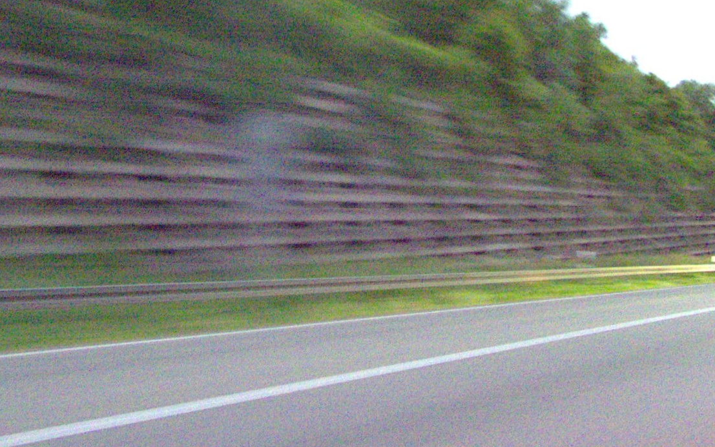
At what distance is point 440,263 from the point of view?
1986 cm

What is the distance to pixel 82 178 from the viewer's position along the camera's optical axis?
1384cm

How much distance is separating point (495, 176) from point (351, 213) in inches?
361

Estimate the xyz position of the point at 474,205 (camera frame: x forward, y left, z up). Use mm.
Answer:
(26382, -4537, 672)

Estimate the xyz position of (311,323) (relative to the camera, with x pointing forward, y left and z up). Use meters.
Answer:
(11.88, 0.87, -1.80)

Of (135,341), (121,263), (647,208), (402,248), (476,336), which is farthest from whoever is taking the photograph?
(647,208)

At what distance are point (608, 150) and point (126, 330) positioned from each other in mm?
33007

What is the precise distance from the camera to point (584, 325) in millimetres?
12551

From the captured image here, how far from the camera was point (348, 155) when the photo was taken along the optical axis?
20.5 m

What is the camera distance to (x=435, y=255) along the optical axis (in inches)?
946

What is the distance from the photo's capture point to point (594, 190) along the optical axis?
35.2 metres

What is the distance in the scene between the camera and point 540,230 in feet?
97.1

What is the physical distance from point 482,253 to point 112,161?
620 inches

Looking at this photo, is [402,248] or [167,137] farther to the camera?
[402,248]

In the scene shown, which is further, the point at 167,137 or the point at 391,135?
the point at 391,135

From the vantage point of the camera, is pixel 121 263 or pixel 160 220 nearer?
pixel 121 263

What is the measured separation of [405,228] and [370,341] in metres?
12.7

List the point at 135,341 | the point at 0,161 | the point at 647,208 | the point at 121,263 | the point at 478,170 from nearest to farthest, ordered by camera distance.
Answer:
the point at 135,341
the point at 0,161
the point at 121,263
the point at 478,170
the point at 647,208

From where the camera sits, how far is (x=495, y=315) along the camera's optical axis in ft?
46.0

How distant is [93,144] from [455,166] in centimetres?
1526

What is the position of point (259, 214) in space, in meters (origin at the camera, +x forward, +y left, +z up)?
(17.55, 2.72, 0.23)

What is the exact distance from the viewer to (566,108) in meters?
34.7

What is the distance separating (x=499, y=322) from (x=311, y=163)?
888 cm
